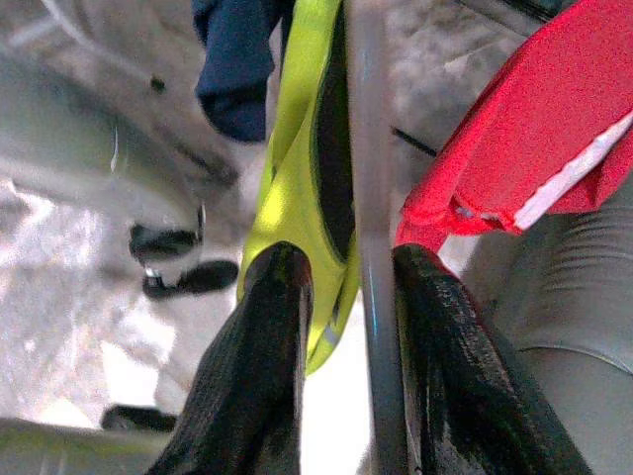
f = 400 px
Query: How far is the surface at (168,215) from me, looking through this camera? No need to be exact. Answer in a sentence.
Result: Along the camera's viewing axis, the surface at (168,215) is 45 cm out.
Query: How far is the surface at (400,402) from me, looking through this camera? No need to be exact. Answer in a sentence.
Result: Along the camera's viewing axis, the surface at (400,402) is 8 cm out.
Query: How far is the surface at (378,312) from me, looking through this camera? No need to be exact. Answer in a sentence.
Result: Along the camera's viewing axis, the surface at (378,312) is 8 cm out.
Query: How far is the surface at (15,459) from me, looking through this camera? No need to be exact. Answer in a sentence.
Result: Along the camera's viewing axis, the surface at (15,459) is 26 cm out.
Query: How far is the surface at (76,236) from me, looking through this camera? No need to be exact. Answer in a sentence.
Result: Along the camera's viewing axis, the surface at (76,236) is 80 cm out.
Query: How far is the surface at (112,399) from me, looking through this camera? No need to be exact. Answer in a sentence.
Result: Along the camera's viewing axis, the surface at (112,399) is 70 cm out.
